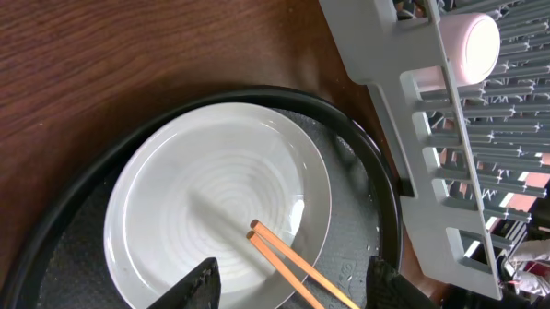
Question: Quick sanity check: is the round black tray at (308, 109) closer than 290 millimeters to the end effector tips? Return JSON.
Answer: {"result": true}

